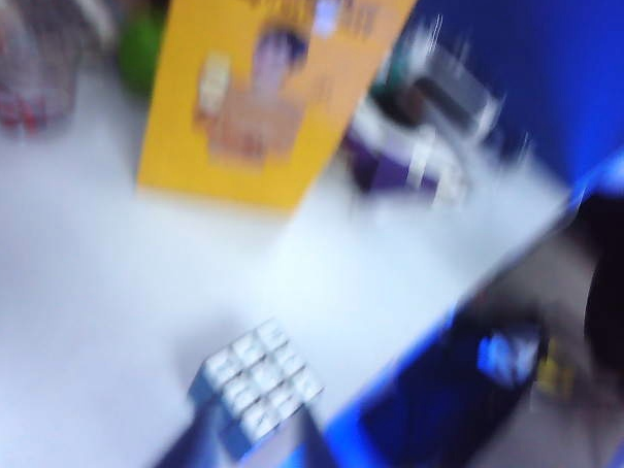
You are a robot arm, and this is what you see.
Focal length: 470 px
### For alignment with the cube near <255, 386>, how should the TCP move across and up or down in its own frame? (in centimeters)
It's 2.1 cm left and 14.8 cm down.

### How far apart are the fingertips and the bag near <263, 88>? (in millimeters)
roughly 287 mm

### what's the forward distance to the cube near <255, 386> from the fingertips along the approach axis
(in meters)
It's 0.138 m.

